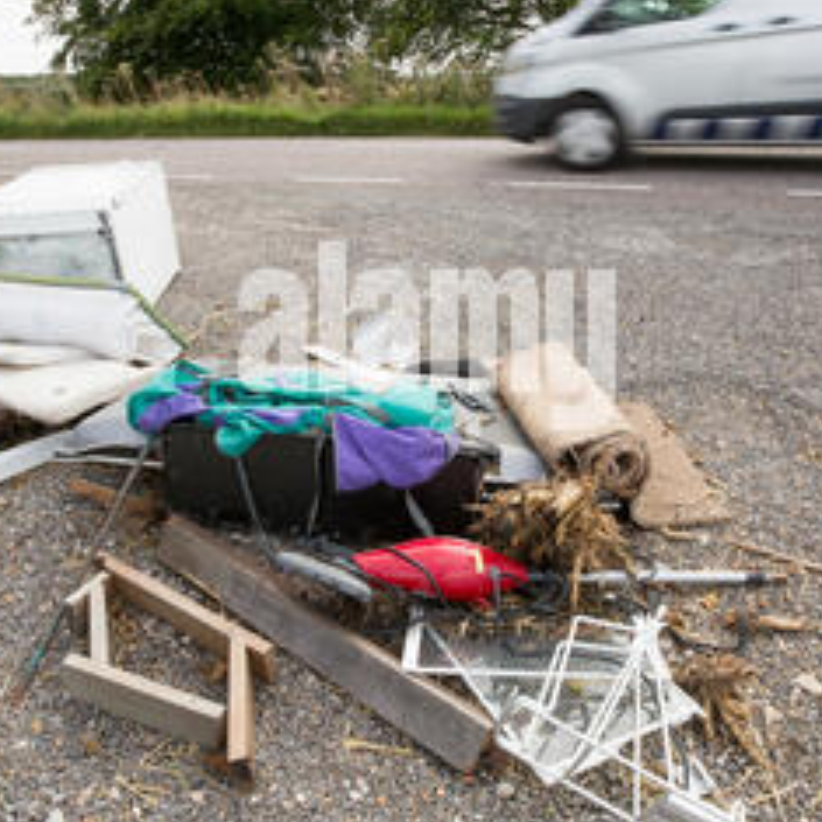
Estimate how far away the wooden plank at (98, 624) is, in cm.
245.8
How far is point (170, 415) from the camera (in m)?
2.870
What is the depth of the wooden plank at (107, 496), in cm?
310.6
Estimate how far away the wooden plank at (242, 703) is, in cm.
209.3
